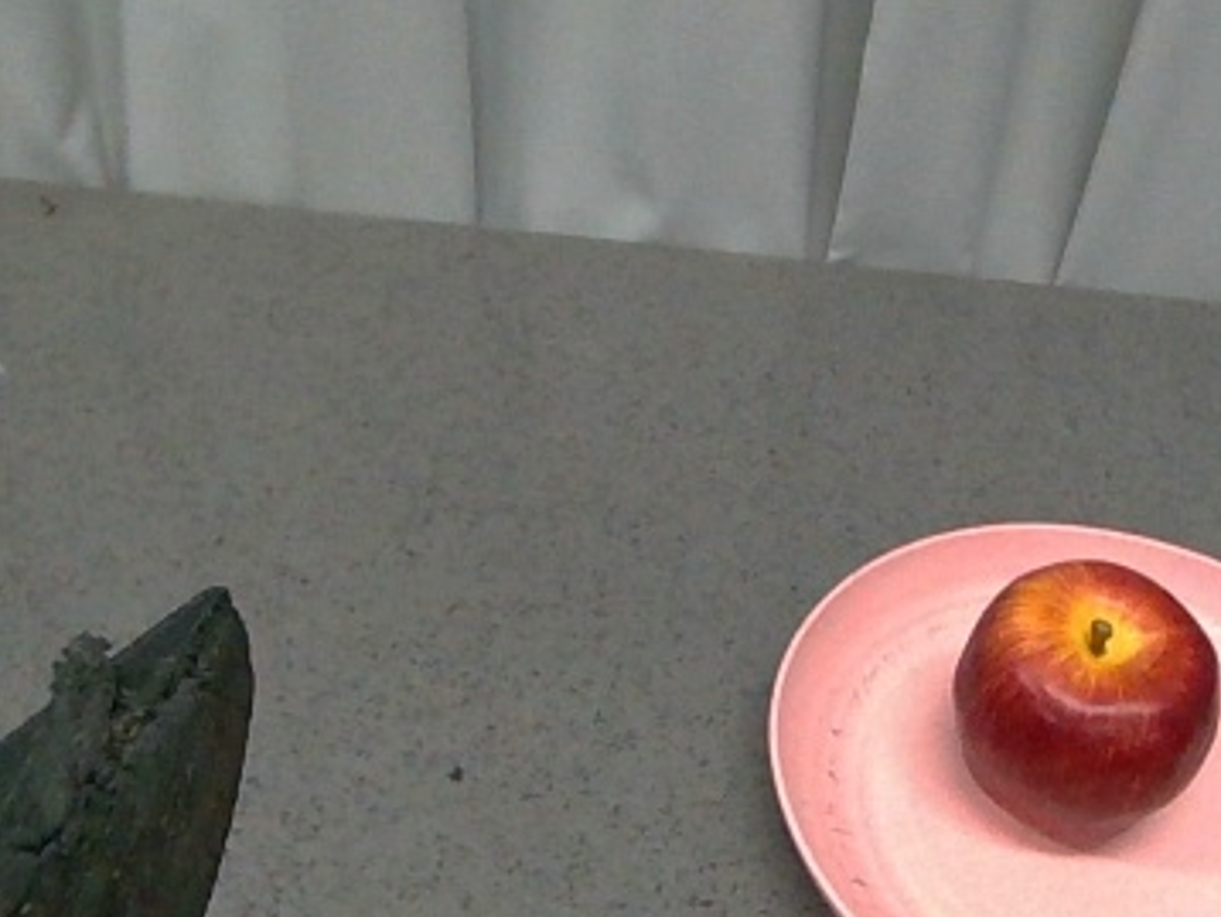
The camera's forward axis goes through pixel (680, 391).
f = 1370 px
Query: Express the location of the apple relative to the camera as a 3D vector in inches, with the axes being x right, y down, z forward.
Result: [4.7, 3.3, 15.7]
